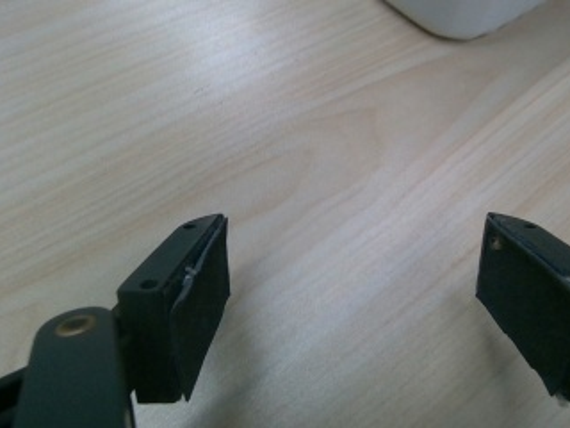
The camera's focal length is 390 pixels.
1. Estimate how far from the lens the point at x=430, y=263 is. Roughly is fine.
12 centimetres
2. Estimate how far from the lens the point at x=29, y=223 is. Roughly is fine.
13 centimetres
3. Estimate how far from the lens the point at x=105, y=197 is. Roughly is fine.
14 centimetres
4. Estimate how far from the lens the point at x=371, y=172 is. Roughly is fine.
13 centimetres
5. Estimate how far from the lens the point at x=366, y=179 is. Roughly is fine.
13 centimetres
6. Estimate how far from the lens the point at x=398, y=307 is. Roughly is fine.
11 centimetres
